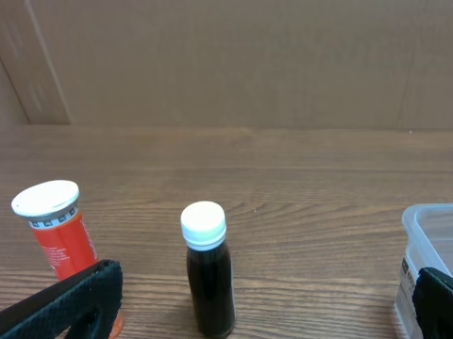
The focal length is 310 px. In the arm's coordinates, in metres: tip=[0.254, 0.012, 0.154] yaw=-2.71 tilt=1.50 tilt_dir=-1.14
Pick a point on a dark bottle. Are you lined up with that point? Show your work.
Dark bottle: at (202, 219)
Spot straight below the gripper: below the picture
Gap right in the picture ~ -0.041 m
Gap up in the picture ~ 0.094 m
Picture right, in the arm's axes = (cos(yaw), sin(yaw)) = (cos(-2.71), sin(-2.71)) = (-0.908, -0.418)
Picture up, in the arm's axes = (-sin(yaw), cos(yaw)) = (0.418, -0.908)
Move = gap right * picture right + gap up * picture up = -0.041 * (-0.908, -0.418) + 0.094 * (0.418, -0.908) = (0.077, -0.068) m
Target = tip + move = (0.254, 0.012) + (0.077, -0.068) = (0.331, -0.056) m
Distance to move = sqrt(0.077**2 + (-0.068)**2) = 0.103 m
Lined up (within 0.02 m)? 0.103 >= 0.02, so no
